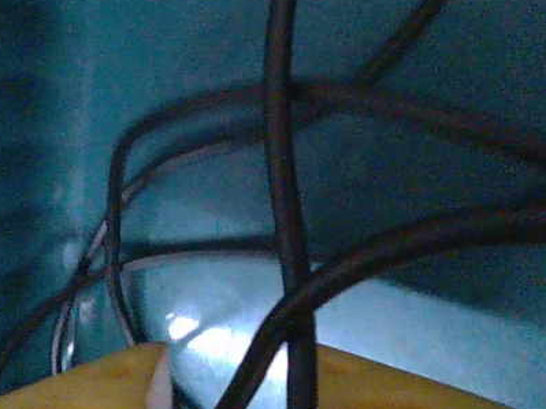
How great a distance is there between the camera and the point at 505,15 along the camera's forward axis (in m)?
0.094

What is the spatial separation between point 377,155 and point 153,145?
1.92 inches

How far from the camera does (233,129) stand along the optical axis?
0.113m

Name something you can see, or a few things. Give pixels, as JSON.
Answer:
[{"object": "black wires", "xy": [281, 110]}]

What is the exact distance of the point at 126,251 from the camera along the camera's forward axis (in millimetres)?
128

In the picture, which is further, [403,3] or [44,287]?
[44,287]

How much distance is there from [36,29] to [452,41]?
84 mm

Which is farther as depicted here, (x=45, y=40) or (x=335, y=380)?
(x=45, y=40)

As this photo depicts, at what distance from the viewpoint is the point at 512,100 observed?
0.097m

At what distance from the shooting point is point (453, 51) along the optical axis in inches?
3.85

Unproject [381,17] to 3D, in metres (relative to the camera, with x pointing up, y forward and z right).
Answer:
(0.035, 0.099, 0.020)

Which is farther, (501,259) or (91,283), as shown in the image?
(91,283)

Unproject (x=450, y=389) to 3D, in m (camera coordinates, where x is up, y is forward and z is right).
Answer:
(-0.025, 0.076, 0.024)

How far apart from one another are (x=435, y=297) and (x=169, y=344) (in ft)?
0.208

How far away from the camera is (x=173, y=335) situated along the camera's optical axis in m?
0.131

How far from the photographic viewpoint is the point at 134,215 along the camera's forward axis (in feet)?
0.408

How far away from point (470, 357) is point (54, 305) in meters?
0.095

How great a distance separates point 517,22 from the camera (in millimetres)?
94
